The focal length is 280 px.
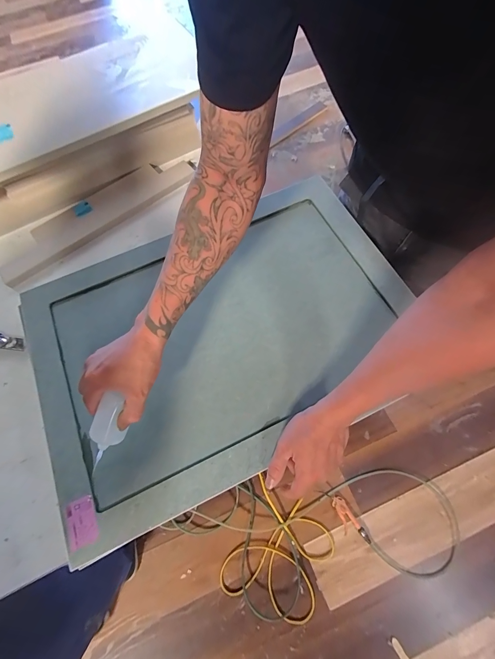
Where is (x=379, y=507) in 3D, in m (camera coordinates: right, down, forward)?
(0.504, 0.676, 1.052)

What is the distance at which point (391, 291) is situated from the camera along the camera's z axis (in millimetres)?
499

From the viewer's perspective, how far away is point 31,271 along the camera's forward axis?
59.5cm

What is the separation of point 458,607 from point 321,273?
126.2 cm

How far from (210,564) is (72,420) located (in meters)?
0.917

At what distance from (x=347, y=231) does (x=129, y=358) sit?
1.558 ft

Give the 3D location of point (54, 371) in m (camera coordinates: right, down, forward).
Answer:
(-0.329, 0.071, 0.472)

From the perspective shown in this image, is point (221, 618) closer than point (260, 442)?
No

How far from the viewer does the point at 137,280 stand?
545mm

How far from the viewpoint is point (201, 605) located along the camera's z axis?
0.970 m

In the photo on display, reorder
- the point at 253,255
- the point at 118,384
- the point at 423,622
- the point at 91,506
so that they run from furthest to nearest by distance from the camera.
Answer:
1. the point at 423,622
2. the point at 253,255
3. the point at 91,506
4. the point at 118,384

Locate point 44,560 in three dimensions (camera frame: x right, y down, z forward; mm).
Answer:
(-305, 346, 415)

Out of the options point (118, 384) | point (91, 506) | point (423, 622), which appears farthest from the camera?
point (423, 622)

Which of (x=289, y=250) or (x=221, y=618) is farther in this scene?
(x=221, y=618)

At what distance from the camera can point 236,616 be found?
0.946m

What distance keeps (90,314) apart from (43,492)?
0.305m

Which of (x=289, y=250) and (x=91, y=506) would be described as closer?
(x=91, y=506)

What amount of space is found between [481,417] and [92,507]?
1403 millimetres

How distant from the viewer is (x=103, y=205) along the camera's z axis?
0.656 meters

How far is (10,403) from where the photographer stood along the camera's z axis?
1.656 feet

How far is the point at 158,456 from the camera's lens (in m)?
0.422

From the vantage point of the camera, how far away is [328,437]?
379mm

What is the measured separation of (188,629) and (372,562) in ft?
2.236
